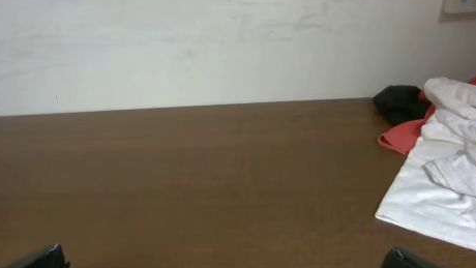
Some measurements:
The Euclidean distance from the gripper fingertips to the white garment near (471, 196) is 36.2 cm.
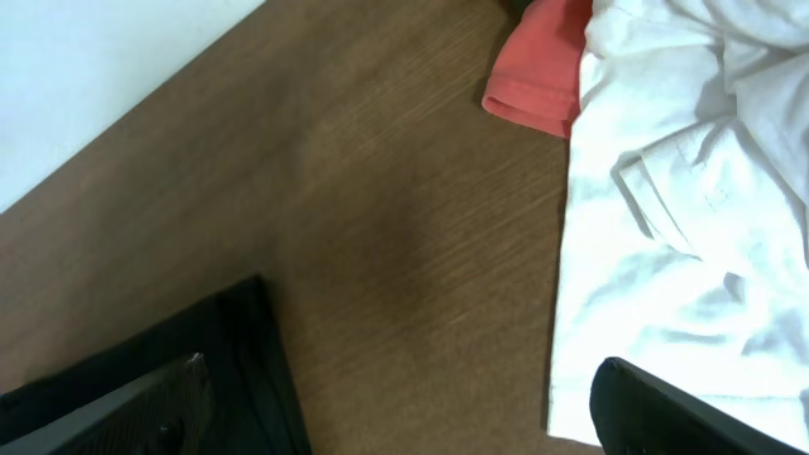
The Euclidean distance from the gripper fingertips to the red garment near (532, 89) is 16.3 cm.
